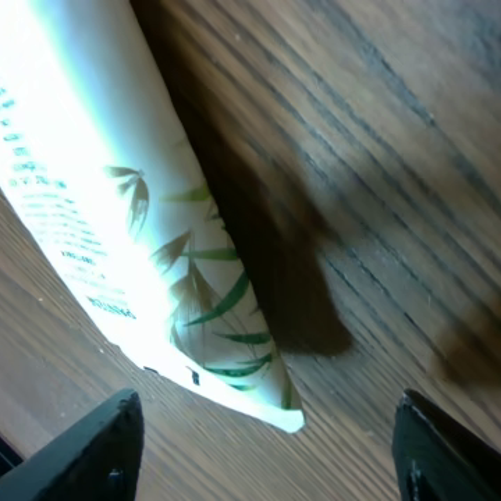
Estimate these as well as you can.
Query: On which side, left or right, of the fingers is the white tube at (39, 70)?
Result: Left, as far as I can tell.
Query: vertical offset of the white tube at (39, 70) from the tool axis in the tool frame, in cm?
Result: It's 6.7cm up.
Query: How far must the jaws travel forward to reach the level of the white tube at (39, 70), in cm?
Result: That'd be 0.7cm.
